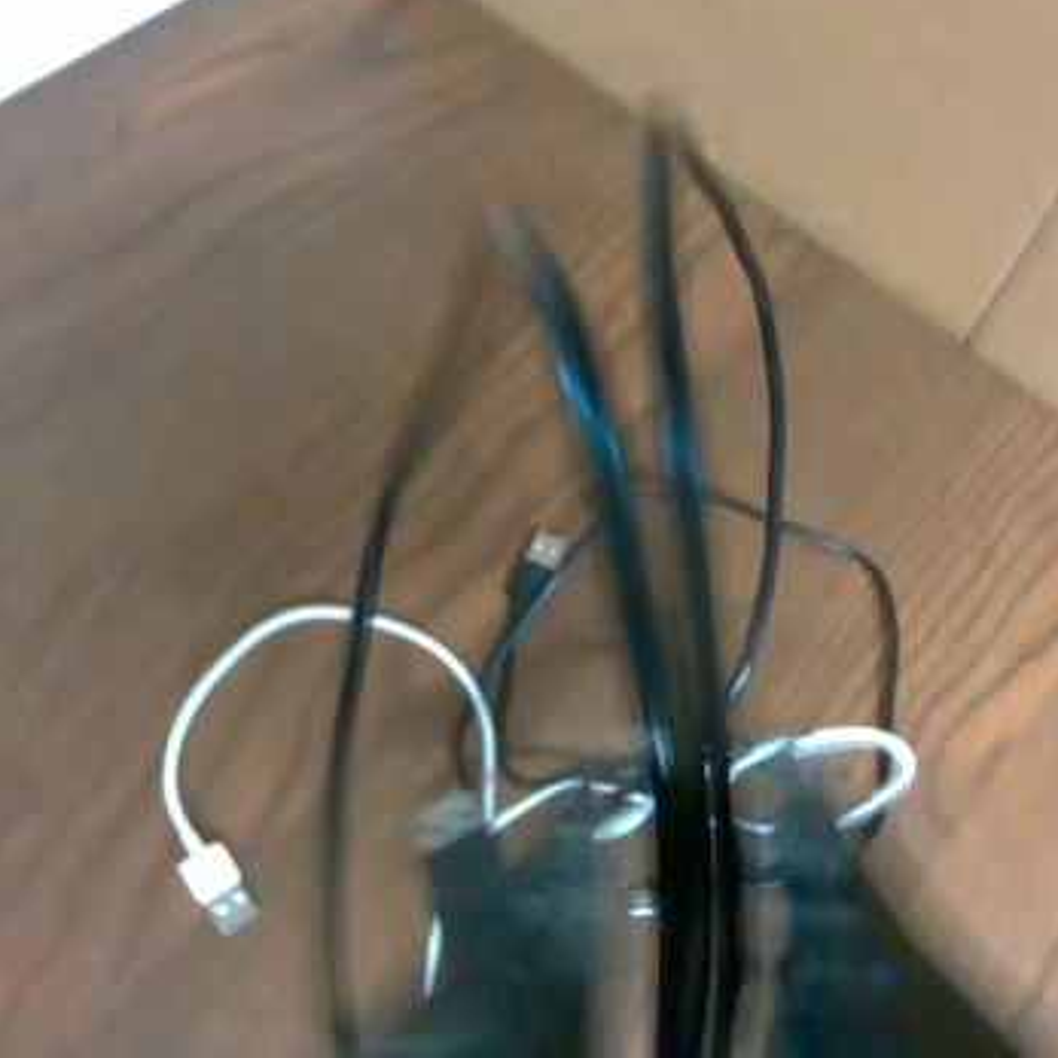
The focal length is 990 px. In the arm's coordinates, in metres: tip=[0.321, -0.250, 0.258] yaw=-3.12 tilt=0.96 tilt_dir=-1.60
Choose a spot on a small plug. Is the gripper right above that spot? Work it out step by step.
Small plug: at (211, 876)
Going straight down, the gripper lands at: (603, 1017)
Error right in the picture ≈ -0.134 m
Error up in the picture ≈ 0.040 m
Picture right, in the arm's axes = (cos(yaw), sin(yaw)) = (cos(-3.12), sin(-3.12)) = (-1.000, -0.022)
Picture up, in the arm's axes = (-sin(yaw), cos(yaw)) = (0.022, -1.000)
Move = error right * picture right + error up * picture up = -0.134 * (-1.000, -0.022) + 0.040 * (0.022, -1.000) = (0.135, -0.037) m
Goal = tip + move = (0.321, -0.250) + (0.135, -0.037) = (0.456, -0.287) m
Distance to move = sqrt(0.135^2 + (-0.037)^2) = 0.140 m
Lined up (within 0.02 m)? 0.140 >= 0.02, so no
